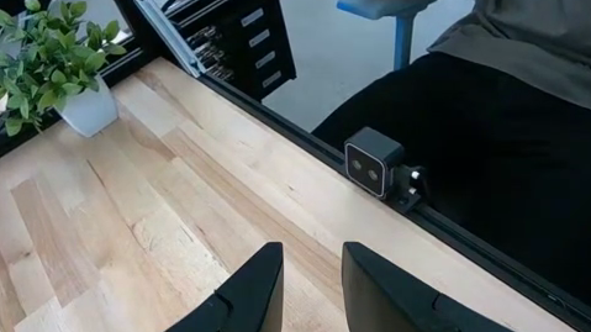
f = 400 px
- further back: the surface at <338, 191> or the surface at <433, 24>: the surface at <433, 24>
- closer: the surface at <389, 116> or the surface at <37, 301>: the surface at <37, 301>
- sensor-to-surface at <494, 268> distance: 29.7 cm
